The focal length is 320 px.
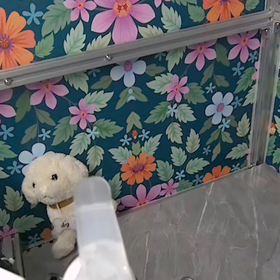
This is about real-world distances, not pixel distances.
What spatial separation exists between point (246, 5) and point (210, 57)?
133mm

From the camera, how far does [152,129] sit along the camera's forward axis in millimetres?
837

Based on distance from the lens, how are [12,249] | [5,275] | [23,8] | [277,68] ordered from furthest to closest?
[277,68]
[12,249]
[23,8]
[5,275]

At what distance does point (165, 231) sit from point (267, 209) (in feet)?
0.867

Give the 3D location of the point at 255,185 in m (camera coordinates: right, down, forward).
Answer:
(0.305, 0.118, 0.886)

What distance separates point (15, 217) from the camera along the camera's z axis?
77.8 cm

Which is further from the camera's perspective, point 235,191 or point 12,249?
point 235,191

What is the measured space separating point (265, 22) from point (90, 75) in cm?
43.4

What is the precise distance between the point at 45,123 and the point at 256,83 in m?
0.564

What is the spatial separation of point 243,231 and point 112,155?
0.358 meters

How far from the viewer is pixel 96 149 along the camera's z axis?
793 millimetres

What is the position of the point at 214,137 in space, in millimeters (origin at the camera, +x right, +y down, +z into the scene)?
(206, -2, 926)

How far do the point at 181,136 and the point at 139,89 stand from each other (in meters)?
0.186

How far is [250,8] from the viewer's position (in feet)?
2.647

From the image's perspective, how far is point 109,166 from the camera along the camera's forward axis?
0.830 m

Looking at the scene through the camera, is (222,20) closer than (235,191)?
Yes

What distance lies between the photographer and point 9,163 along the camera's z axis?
2.361ft

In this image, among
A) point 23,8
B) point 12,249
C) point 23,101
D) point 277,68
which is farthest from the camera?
point 277,68

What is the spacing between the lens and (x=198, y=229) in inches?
30.67

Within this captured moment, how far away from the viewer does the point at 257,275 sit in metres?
0.661

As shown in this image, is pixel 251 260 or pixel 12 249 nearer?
pixel 251 260

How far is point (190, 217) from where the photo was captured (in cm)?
81.4

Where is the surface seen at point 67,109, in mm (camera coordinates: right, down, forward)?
(-168, -63, 725)
